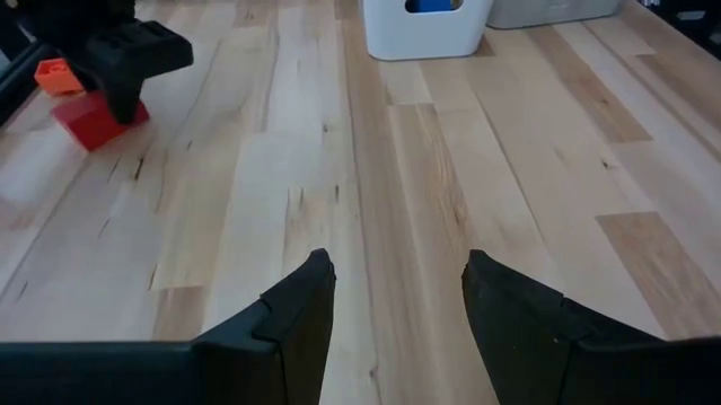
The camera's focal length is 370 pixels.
- Between the point at column 378, row 115 and the point at column 164, row 339, which is further from where the shot was taken?
- The point at column 378, row 115 is more distant.
- The point at column 677, row 133 — depth, in centimeters?
- It's about 31.0 cm away.
- Is the point at column 43, row 251 nearer to the camera than the point at column 533, row 19, or the other way round?
- The point at column 43, row 251 is closest.
- How far away does the point at column 51, row 290 sit from the point where this was shot, in centimeters?
- The point at column 51, row 290 sits about 22.8 cm away.
- How far is the point at column 47, row 210 from me, looking through this camera, in centimeters?
- Depth: 27.1 cm.
